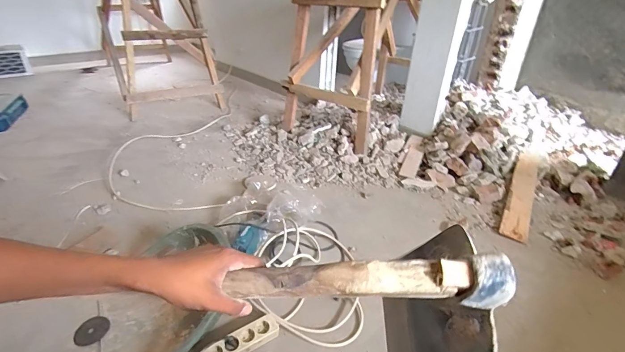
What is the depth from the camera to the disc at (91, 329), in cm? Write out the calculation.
Opposite edges: (106, 317), (77, 346)
True size parallel to the image plane ≈ 11.2 cm
Apparent size = √((106 − 77)² + (346 − 317)²) = 41 px
Focal length ≈ 340 px
Depth = focal length × true size ÷ apparent size = 340 × 11.2 ÷ 41 = 92.9 cm
